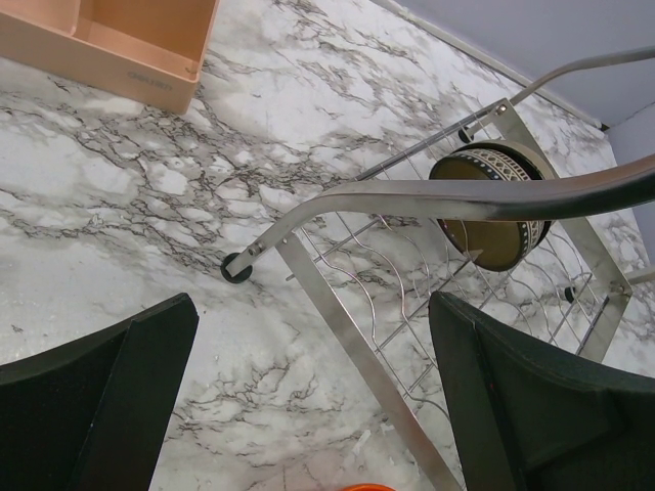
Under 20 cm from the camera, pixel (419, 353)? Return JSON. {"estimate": false}
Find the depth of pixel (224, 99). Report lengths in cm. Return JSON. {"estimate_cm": 36.1}
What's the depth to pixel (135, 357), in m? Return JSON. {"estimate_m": 0.103}
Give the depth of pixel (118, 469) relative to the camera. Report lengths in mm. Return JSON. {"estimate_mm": 94}
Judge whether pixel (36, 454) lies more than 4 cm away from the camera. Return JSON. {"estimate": true}
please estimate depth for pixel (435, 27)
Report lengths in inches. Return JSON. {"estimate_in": 23.5}
